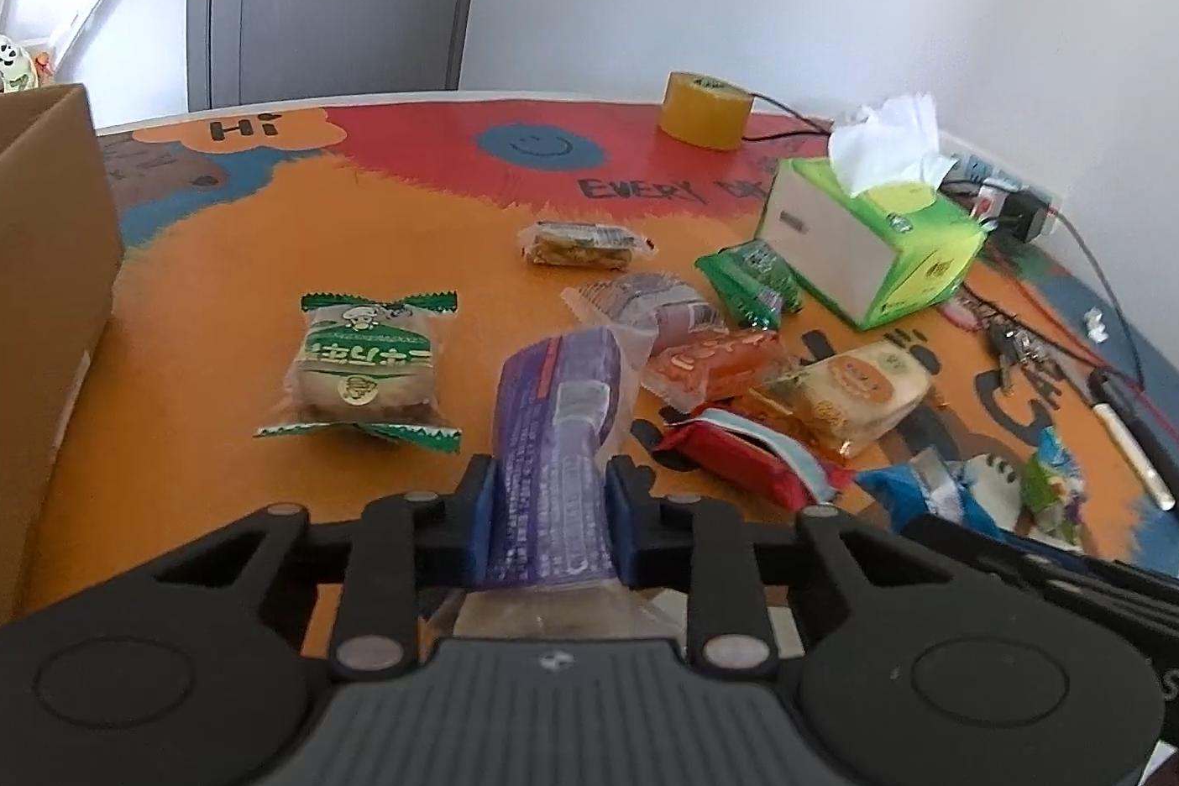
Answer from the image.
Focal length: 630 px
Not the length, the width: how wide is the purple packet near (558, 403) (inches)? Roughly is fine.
1 in
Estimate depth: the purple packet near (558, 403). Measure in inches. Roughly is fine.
6 in
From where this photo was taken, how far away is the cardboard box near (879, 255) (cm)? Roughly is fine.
29 cm
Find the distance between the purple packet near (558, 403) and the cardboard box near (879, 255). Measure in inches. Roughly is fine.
9 in
